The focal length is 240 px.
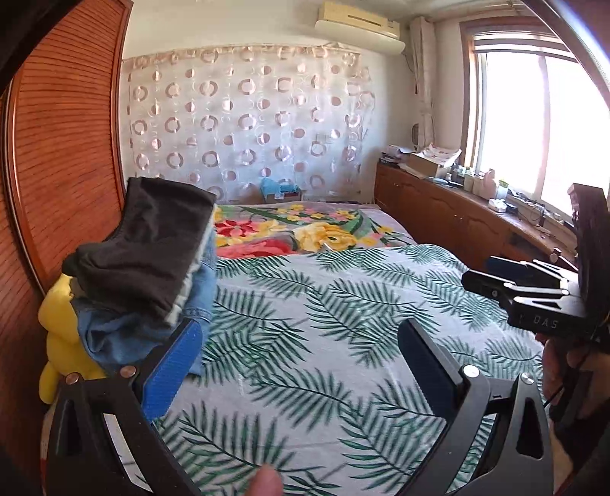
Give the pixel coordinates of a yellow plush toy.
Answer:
(61, 336)

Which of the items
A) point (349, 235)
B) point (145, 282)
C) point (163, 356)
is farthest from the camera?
point (349, 235)

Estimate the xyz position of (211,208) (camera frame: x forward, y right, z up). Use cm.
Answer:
(31.6, -12.7, 6.8)

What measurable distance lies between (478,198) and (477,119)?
31.98 inches

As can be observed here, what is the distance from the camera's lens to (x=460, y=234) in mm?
1335

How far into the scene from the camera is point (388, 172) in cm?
200.8

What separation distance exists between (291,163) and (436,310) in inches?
75.41

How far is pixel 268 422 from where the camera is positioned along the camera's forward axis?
0.18 metres

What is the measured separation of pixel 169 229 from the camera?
0.875 ft

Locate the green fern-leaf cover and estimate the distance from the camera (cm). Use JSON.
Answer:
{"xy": [343, 305], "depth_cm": 33.4}

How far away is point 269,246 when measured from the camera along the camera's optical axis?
1004 millimetres

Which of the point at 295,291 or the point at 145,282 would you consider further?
the point at 295,291

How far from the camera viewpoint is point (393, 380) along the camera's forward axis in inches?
8.82

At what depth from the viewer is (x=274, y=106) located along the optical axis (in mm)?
1681

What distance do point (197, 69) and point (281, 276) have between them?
1.96 meters

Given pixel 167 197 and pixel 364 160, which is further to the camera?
pixel 364 160

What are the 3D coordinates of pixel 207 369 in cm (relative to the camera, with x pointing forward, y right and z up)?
(22.8, -10.3, -12.8)

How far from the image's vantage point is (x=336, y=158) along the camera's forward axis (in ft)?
6.67

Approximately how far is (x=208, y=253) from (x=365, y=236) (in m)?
0.97
